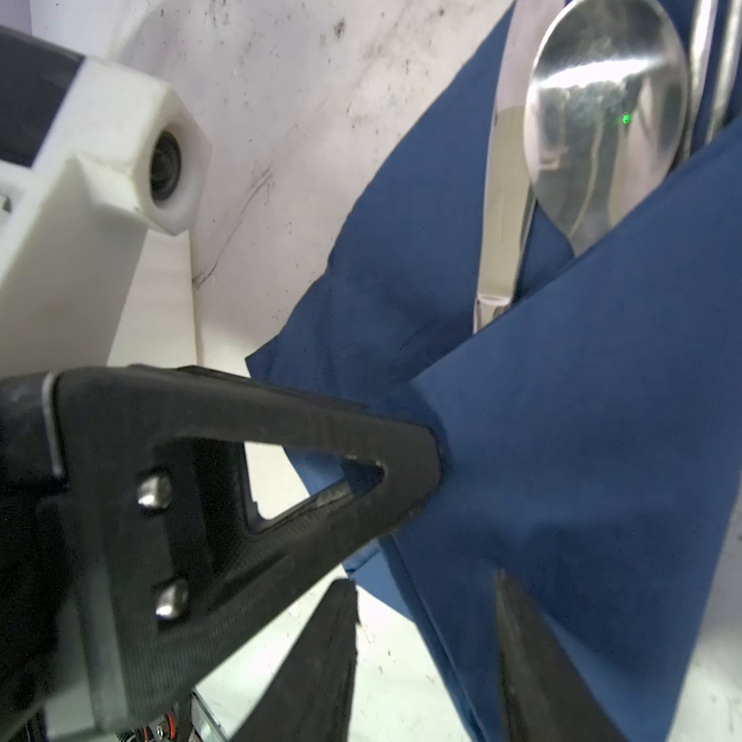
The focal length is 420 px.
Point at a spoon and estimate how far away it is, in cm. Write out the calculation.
Location: (606, 96)
Edge pixels: (525, 120), (681, 132)
Apparent size = √((681 − 525)² + (132 − 120)²) = 156 px
Actual size ≈ 3.4 cm
Distance = focal length × actual size ÷ apparent size = 420 × 3.4 ÷ 156 = 9.2 cm
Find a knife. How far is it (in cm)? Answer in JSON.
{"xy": [507, 176], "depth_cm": 11.6}
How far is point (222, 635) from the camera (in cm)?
8.7
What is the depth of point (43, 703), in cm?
7.8
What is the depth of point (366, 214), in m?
0.14
